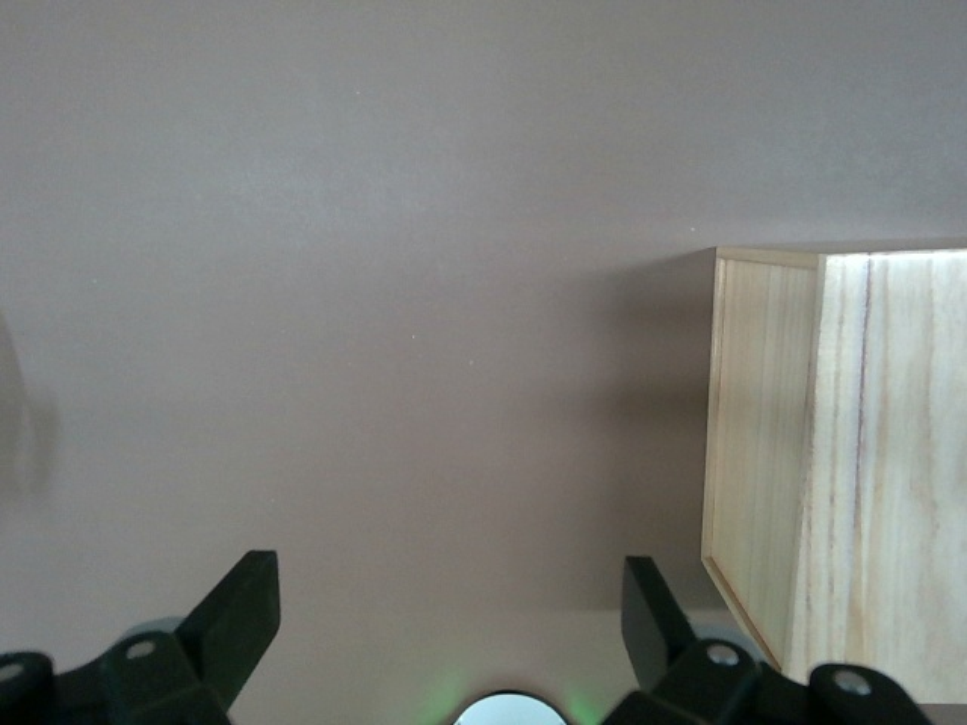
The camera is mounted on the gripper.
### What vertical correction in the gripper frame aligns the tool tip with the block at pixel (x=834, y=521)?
Down: 2.7 in

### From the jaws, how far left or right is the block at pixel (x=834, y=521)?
Right: 10.1 in

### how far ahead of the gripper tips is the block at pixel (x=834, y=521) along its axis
~9.7 in

